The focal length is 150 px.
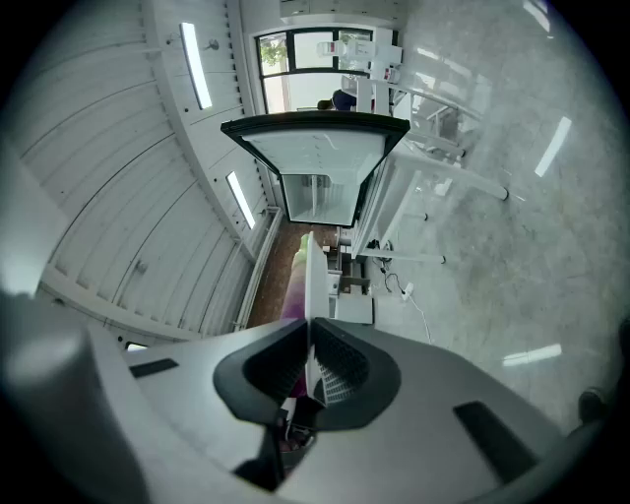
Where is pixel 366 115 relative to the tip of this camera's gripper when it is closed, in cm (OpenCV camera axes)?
(12.5, -35.2, 15.0)

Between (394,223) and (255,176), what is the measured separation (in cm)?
366.8

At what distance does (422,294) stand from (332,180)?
1.387 metres

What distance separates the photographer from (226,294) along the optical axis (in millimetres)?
2744

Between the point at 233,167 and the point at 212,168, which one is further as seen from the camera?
the point at 233,167

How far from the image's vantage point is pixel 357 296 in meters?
2.663

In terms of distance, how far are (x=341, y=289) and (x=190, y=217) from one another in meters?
3.122

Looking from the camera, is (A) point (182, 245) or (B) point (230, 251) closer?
(A) point (182, 245)

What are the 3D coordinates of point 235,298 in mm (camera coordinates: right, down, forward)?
(-1770, 1131, 3074)

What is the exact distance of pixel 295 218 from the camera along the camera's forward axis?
3.428 feet

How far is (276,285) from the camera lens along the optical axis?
3.502m

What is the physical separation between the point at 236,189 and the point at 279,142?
7.583 ft

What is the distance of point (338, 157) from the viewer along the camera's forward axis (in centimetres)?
47.5

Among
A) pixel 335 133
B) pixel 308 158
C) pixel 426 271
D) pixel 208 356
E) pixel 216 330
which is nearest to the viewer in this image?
pixel 208 356

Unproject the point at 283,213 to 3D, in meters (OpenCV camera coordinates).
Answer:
(-1.008, -1.181, 4.765)

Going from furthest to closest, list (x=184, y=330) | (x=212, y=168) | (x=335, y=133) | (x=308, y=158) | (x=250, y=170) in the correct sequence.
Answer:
(x=250, y=170), (x=212, y=168), (x=184, y=330), (x=308, y=158), (x=335, y=133)

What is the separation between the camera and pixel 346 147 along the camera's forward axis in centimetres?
38.7

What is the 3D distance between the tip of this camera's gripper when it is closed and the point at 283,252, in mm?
4017

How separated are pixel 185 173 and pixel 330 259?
130.02 inches

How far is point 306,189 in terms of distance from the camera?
1.050 metres

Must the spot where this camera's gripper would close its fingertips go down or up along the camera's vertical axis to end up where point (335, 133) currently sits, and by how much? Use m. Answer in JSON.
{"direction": "up", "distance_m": 0.346}

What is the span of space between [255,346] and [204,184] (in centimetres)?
258.8

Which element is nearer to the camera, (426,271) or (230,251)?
(426,271)

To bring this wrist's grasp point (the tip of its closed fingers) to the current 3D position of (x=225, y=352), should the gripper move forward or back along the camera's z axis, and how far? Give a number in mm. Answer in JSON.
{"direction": "back", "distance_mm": 50}

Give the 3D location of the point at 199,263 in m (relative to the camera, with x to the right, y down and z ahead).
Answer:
(-1.816, 0.227, 2.027)

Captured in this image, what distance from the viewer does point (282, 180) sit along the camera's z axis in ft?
2.549

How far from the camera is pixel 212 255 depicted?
7.595 ft
